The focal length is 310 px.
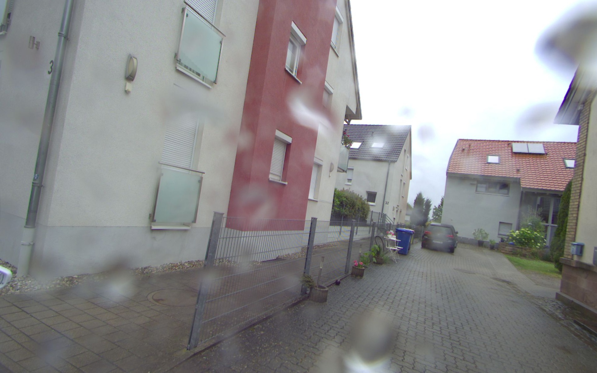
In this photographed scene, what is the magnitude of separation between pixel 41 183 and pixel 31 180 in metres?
0.35

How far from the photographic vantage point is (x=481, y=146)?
2987 cm

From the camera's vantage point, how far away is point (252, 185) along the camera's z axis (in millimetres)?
7209

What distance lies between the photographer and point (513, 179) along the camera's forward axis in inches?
972

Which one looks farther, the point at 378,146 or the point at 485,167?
the point at 378,146

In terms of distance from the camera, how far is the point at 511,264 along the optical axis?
15.7 m

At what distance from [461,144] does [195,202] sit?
102ft

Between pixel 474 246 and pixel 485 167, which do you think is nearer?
pixel 474 246

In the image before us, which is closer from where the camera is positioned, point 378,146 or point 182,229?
point 182,229

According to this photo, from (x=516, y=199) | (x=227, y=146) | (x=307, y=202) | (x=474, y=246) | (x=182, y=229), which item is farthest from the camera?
(x=516, y=199)

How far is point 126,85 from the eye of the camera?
482 centimetres

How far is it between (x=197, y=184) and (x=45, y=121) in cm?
269

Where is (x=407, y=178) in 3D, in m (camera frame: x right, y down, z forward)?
(11.29, -1.64, 32.05)

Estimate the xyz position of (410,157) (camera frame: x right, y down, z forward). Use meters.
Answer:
(11.48, -3.76, 31.76)

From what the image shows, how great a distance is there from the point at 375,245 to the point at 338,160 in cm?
472

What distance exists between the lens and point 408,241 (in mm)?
13195

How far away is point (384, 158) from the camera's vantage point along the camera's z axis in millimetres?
25279

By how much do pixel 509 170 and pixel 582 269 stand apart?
20.9 meters

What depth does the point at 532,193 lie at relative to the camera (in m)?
23.6

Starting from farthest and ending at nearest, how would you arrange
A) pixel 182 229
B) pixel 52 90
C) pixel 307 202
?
pixel 307 202 > pixel 182 229 > pixel 52 90

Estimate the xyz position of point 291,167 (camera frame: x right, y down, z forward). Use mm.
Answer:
(-241, -753, 8785)

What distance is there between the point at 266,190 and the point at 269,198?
0.29 metres

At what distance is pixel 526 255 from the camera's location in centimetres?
1951
